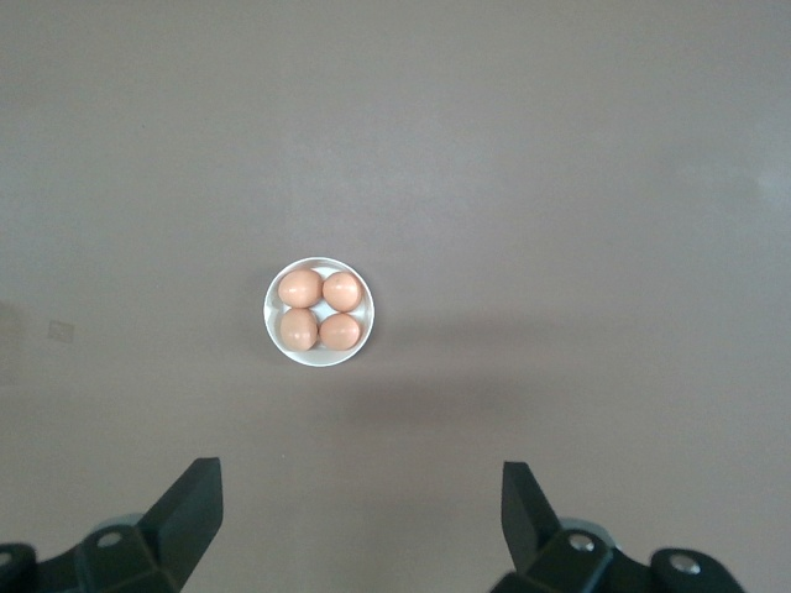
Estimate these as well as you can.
The forward offset of the bowl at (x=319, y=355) from the gripper's fingertips along the tool axis is 368 mm.
Only counting the approach direction, the orange-brown egg at (x=298, y=321) is forward of the fingertip plane by 357 mm.
Relative to my fingers, the orange-brown egg at (x=298, y=321) is on my left.
The lateral shift required before the jaws line up with the bowl is 74 mm left.
